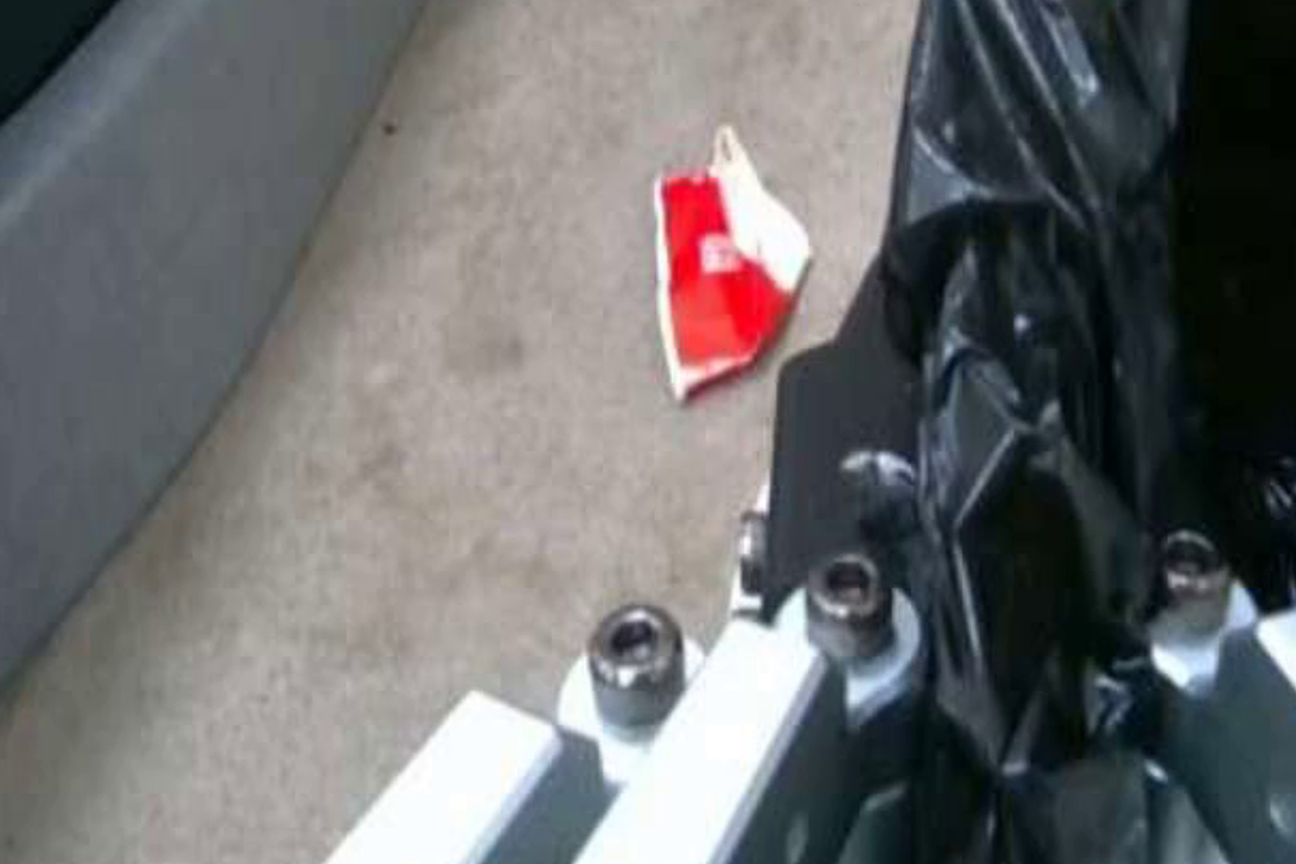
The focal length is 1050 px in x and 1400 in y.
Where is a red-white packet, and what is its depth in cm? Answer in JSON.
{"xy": [734, 249], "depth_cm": 67.5}
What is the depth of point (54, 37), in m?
0.561
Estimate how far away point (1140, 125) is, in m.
0.118
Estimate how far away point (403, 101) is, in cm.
86.5
